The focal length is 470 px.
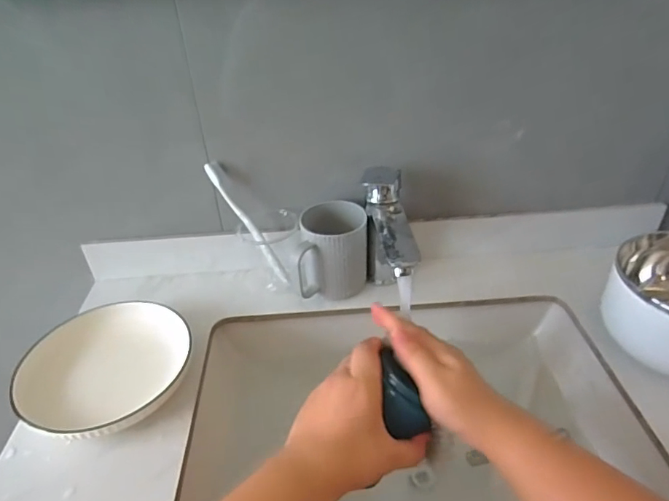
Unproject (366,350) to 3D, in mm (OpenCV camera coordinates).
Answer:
(30, 93, 439)

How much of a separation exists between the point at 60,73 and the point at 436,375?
551mm

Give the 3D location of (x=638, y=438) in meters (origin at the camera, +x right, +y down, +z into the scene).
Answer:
(0.295, 0.182, 0.460)

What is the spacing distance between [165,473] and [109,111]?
0.443 m

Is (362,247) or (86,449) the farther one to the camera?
(362,247)

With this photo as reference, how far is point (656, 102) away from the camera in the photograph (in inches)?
23.39

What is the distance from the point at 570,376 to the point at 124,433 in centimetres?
49.2

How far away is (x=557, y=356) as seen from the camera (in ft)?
1.908

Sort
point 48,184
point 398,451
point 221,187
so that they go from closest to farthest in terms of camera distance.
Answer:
point 398,451 → point 221,187 → point 48,184

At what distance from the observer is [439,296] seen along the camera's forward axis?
631 millimetres

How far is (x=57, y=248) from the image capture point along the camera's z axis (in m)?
0.691

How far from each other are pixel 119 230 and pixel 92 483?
0.371m

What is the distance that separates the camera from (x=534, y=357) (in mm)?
597

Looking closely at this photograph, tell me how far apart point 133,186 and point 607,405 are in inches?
25.56

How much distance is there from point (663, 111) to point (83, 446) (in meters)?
0.756

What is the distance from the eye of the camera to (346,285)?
0.598 metres

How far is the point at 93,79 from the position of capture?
588 mm

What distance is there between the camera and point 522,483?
36.4 centimetres

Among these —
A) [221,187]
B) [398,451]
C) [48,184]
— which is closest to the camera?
[398,451]

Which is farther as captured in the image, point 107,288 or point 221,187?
point 107,288

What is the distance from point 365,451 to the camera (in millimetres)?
393

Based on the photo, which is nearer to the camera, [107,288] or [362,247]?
[362,247]

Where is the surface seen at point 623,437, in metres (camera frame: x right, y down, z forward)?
(0.290, 0.188, 0.475)
